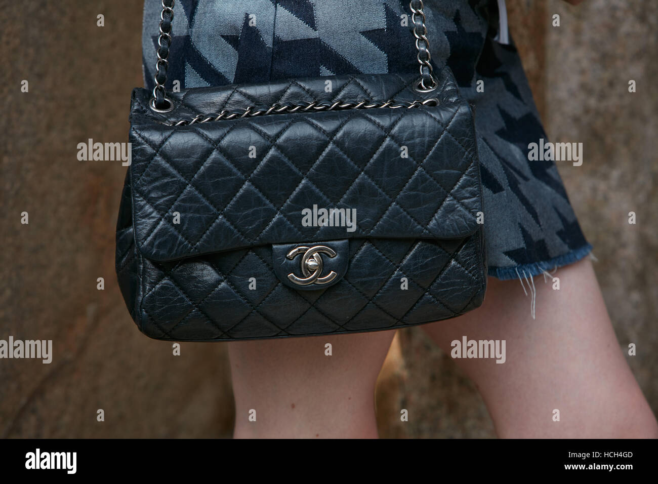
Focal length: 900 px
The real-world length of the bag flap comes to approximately 294 mm.
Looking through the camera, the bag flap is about 768 mm away.
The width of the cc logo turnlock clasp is 43 mm.
